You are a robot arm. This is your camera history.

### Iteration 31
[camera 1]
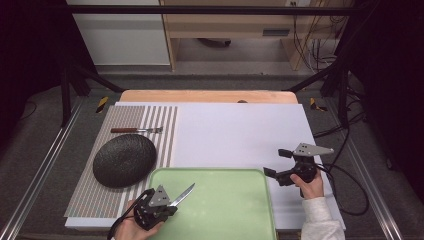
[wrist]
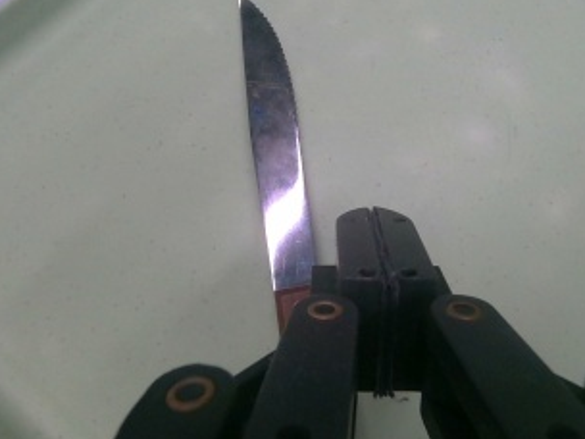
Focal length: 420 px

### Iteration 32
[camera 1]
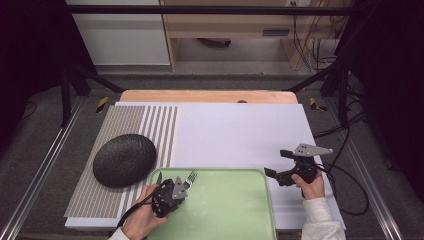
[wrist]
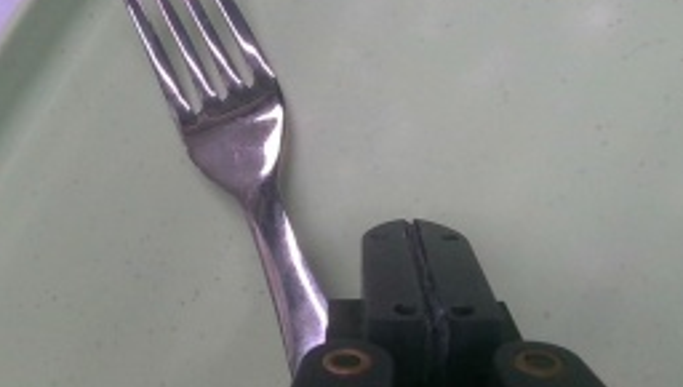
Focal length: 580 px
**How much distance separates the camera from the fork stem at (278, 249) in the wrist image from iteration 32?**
Approximately 12 cm


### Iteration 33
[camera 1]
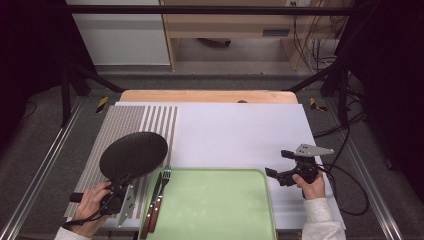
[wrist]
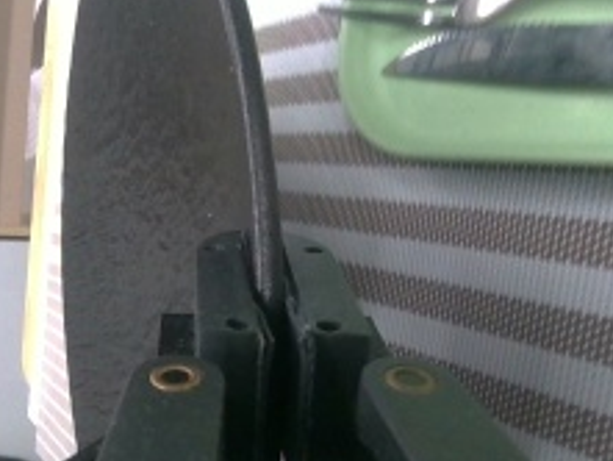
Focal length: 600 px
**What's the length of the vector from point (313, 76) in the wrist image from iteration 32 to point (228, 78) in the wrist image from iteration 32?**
Approximately 2 cm

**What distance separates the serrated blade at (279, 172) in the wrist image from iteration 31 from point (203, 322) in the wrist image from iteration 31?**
Approximately 5 cm

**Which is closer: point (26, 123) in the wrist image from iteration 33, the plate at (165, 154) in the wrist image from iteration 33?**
The plate at (165, 154) in the wrist image from iteration 33

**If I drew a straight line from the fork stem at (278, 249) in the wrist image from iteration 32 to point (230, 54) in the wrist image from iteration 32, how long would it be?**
Approximately 5 cm

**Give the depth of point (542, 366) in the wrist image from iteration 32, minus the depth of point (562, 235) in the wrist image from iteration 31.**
-6 cm

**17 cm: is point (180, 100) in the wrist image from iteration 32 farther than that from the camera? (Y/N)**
N

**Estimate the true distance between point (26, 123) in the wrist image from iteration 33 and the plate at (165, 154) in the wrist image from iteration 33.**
Approximately 142 cm

